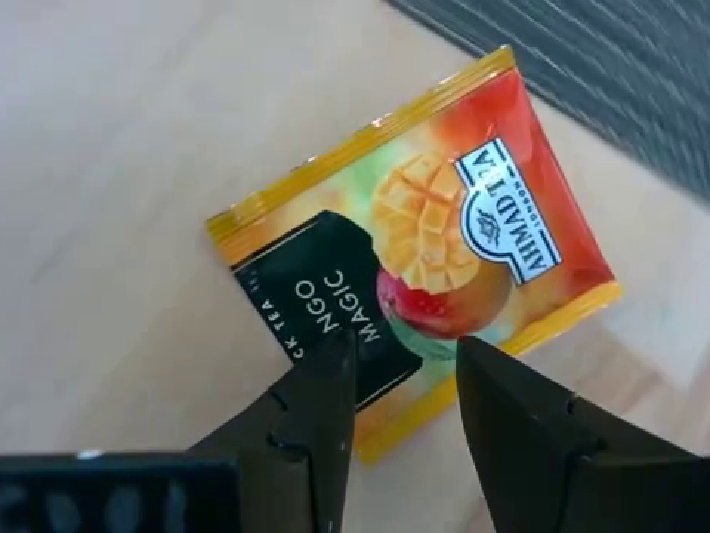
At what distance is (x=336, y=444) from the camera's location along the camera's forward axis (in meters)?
0.084

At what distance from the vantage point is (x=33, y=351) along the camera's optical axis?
9.1 centimetres

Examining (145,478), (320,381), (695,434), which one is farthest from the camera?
(695,434)

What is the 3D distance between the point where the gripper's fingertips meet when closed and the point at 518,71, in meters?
0.070

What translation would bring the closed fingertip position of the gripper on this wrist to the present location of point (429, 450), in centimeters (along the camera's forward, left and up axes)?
(0.1, -0.5, -2.3)

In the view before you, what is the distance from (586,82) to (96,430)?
0.134 meters

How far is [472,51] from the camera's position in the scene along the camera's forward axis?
109 millimetres

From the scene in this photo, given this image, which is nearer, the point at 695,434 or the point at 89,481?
the point at 89,481

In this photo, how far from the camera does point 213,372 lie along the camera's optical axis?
0.098 meters

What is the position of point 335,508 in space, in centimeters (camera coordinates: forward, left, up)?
(8.6, 0.4, -4.4)

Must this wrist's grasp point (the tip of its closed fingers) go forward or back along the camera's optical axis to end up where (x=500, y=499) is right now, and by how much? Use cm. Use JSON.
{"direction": "back", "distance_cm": 2.8}

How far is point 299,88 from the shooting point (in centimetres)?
10.1

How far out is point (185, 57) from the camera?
95 mm

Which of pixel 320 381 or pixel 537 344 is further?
pixel 537 344

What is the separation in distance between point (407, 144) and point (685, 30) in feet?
0.282

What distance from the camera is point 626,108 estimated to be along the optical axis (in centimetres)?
12.0

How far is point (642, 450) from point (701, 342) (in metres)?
0.092

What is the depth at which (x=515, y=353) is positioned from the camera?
0.112 m

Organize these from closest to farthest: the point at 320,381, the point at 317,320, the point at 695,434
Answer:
the point at 320,381 → the point at 317,320 → the point at 695,434

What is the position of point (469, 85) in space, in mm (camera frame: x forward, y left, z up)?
(108, -26, 41)

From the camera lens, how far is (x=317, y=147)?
102 millimetres

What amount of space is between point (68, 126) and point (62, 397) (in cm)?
5.1

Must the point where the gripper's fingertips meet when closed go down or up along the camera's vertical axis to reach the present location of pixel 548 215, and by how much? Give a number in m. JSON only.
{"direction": "up", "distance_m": 0.032}

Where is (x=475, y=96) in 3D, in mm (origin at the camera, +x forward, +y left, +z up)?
(107, -27, 38)

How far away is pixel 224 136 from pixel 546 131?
0.246 feet

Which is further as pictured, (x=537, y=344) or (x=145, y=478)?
(x=537, y=344)
